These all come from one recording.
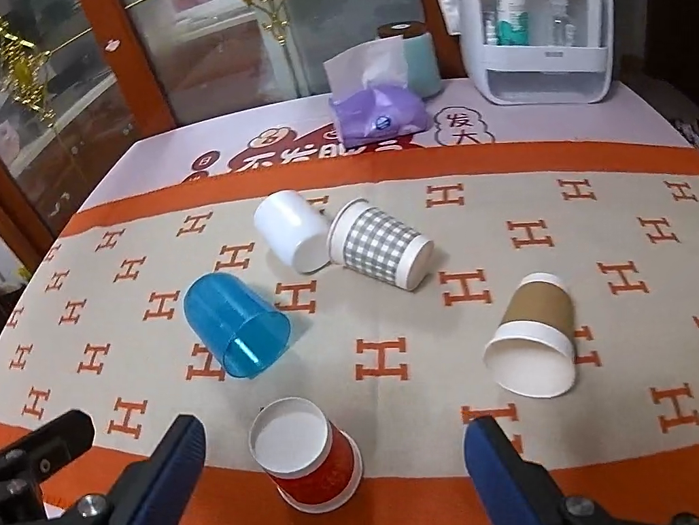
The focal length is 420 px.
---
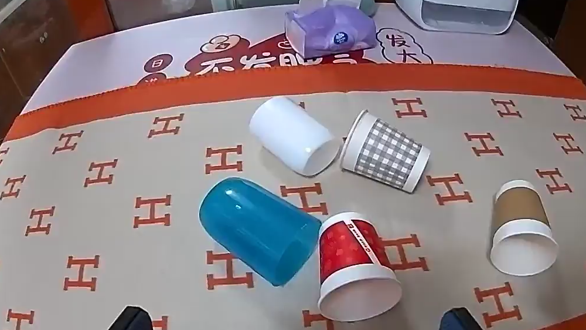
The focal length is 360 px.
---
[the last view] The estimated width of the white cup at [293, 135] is 58 mm.
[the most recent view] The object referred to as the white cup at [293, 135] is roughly 102 mm long.
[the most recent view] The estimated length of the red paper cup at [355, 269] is 92 mm.
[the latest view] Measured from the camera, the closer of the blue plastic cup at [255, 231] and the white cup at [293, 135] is the blue plastic cup.
